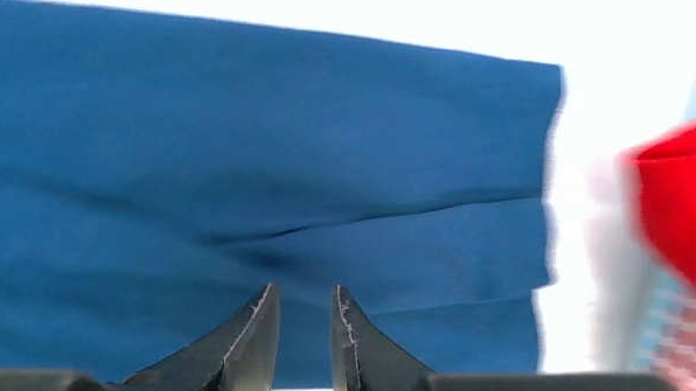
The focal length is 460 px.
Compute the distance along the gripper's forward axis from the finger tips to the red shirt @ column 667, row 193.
39 millimeters
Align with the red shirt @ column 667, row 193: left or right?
right
